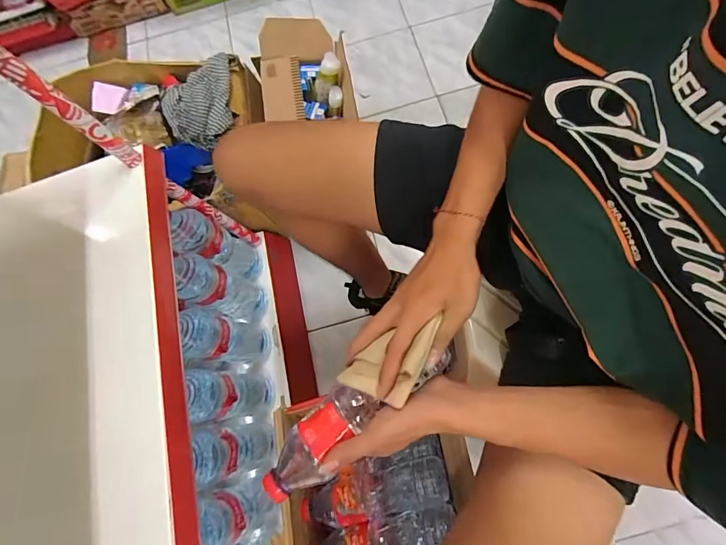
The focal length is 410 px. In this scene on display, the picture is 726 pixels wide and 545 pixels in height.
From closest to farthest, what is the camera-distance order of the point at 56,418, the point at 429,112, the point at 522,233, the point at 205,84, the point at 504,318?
the point at 522,233
the point at 504,318
the point at 56,418
the point at 205,84
the point at 429,112

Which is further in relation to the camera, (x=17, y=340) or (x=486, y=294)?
(x=17, y=340)

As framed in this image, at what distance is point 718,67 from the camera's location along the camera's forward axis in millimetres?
190

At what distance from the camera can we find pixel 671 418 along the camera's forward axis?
0.329 m

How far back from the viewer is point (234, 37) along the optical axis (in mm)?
1463

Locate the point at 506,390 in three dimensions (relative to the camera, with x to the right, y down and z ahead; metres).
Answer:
(0.141, 0.115, 0.397)

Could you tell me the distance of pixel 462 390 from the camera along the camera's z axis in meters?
0.405

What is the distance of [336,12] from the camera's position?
1380 millimetres

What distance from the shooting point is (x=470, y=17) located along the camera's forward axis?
130.9 cm

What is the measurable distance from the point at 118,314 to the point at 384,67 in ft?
3.352

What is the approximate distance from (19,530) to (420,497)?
537 millimetres

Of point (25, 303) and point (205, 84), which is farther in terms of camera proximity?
point (205, 84)

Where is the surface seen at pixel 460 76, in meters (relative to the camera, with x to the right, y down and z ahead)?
(0.304, -0.609, 1.228)

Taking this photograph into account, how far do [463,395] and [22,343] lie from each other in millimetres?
712

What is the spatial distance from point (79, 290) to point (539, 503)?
780 millimetres

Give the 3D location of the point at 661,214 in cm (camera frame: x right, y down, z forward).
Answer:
(21.5, -4.2, 28.0)

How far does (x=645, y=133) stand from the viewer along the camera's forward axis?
0.826ft

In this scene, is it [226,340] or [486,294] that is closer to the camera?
[486,294]

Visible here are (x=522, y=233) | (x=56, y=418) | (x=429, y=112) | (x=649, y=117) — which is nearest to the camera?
(x=649, y=117)

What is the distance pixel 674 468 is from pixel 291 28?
3.484 feet

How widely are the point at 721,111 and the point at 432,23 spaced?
52.75 inches

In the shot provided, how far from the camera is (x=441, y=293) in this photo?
392 millimetres

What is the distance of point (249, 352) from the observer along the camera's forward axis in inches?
35.38
